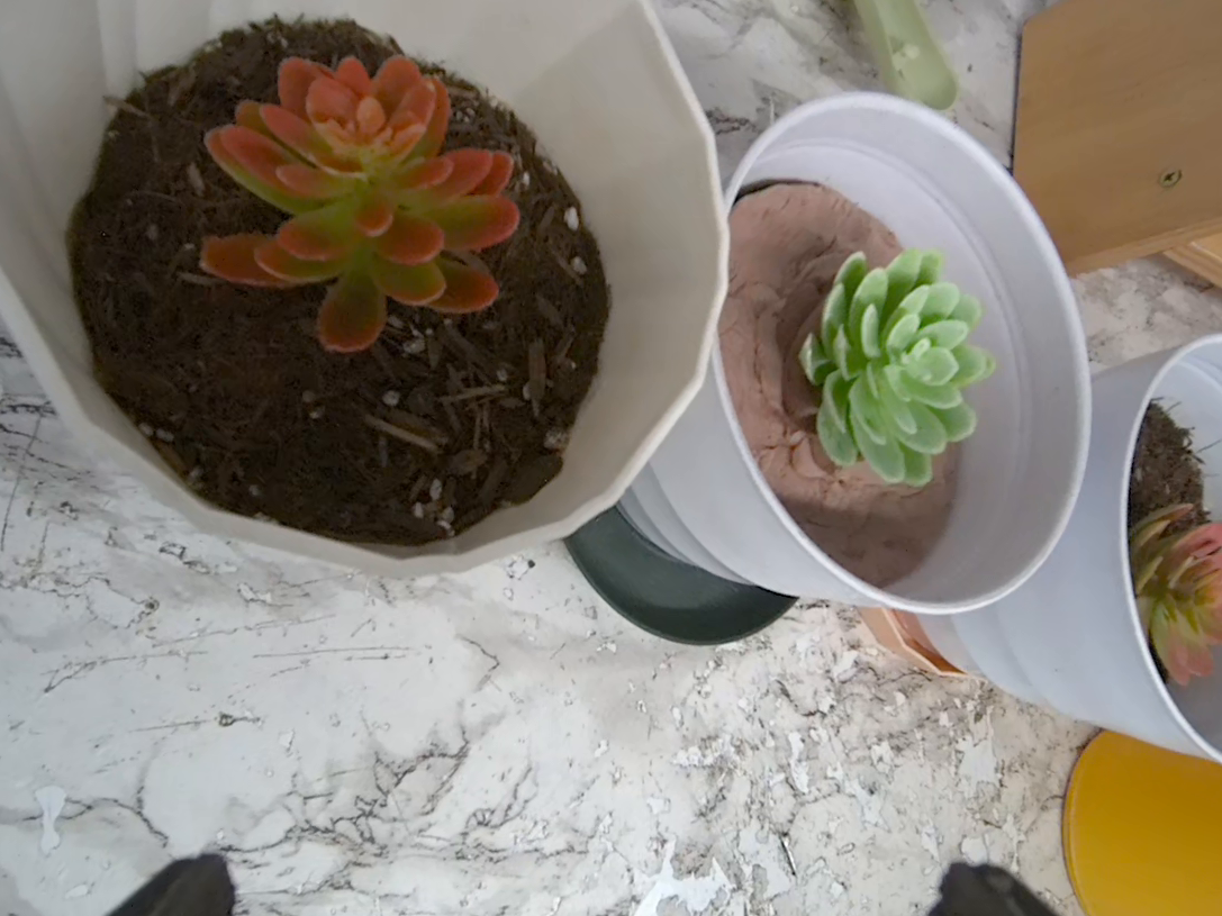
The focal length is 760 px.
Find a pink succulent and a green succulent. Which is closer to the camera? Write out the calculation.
Pink succulent: pixel (396, 212), depth ≈ 16.3 cm
Green succulent: pixel (890, 362), depth ≈ 20.2 cm
Compare the depths: 16.3 < 20.2
Closer to the camera: pink succulent
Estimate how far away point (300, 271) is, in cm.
14.9
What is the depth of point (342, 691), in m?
0.241
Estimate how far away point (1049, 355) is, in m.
0.231
